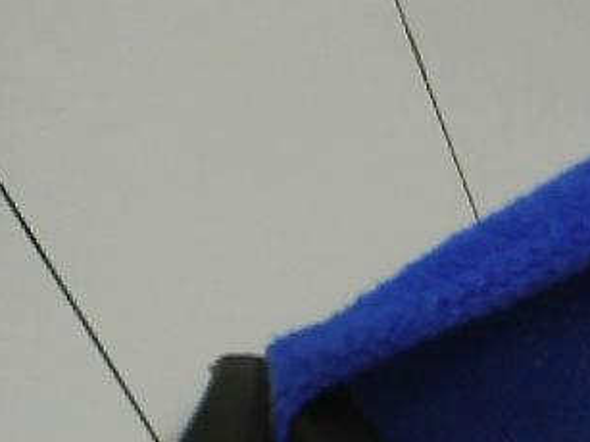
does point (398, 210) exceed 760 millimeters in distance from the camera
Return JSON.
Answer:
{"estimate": true}
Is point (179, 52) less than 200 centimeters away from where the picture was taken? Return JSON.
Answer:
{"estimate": true}
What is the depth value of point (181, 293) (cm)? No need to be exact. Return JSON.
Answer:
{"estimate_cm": 88}
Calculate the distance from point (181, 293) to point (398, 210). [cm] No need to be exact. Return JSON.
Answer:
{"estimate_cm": 23}
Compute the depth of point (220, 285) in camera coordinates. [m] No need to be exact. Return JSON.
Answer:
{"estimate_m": 0.90}
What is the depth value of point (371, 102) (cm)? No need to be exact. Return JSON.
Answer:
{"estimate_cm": 89}
